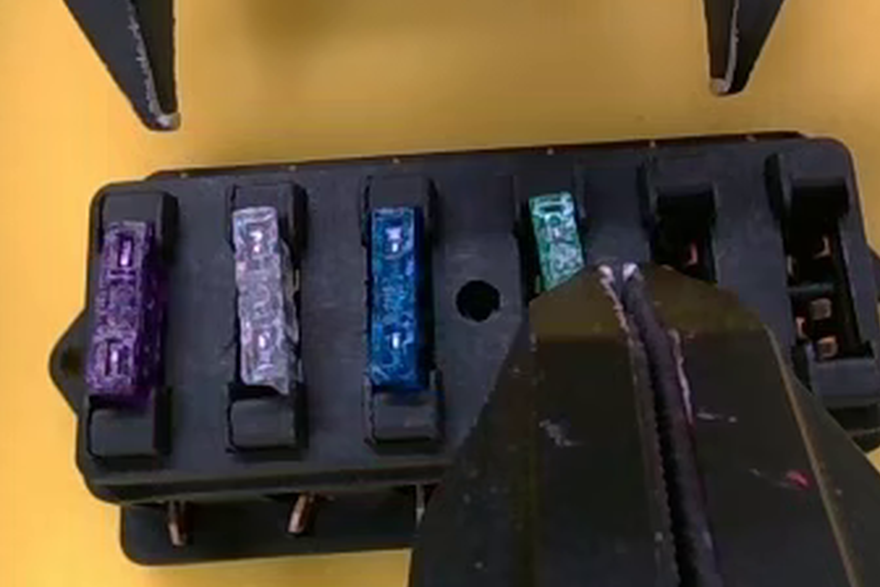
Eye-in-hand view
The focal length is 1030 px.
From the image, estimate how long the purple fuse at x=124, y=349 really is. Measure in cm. It comes to about 2.0 centimeters.
